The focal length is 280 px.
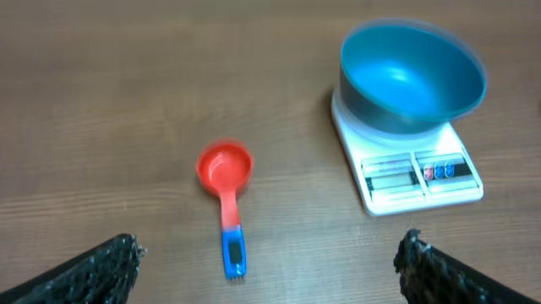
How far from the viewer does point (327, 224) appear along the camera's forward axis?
316mm

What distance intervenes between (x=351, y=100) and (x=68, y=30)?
0.525 m

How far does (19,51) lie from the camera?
0.463 metres

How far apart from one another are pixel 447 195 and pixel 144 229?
35.5cm

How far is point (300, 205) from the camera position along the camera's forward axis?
32.8 cm

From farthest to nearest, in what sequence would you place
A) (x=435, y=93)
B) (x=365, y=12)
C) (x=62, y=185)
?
(x=365, y=12), (x=435, y=93), (x=62, y=185)

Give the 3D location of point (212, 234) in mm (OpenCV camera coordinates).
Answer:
(-65, 91, 305)

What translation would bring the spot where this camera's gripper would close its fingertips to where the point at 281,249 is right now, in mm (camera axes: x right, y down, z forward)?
(13, 72, 204)

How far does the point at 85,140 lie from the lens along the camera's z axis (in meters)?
0.368

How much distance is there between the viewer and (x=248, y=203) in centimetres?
32.7

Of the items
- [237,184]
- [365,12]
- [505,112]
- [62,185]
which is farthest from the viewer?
[365,12]

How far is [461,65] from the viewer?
0.344 meters

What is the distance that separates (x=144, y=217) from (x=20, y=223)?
0.443 feet

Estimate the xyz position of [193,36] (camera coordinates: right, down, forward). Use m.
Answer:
(-0.143, -0.214, 0.505)

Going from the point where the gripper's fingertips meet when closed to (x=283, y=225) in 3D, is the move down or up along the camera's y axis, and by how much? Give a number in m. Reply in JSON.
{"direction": "down", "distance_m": 0.049}

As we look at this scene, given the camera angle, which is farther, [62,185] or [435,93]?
[435,93]

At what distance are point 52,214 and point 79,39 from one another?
13.48 inches

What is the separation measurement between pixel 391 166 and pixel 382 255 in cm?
10.7

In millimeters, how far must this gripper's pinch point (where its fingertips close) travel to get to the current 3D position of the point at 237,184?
214

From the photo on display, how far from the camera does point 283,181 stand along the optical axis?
34.5 cm

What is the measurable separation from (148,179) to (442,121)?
34.3 cm

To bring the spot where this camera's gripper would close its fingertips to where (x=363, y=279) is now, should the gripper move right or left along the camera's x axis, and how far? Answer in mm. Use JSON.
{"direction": "right", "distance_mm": 97}

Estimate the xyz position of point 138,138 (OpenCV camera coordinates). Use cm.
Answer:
(-18.2, -2.0, 37.3)

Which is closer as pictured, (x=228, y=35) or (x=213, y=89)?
(x=213, y=89)

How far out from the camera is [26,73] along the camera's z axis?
43.5cm

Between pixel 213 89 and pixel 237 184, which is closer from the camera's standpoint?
pixel 237 184

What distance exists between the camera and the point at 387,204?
31.7 cm
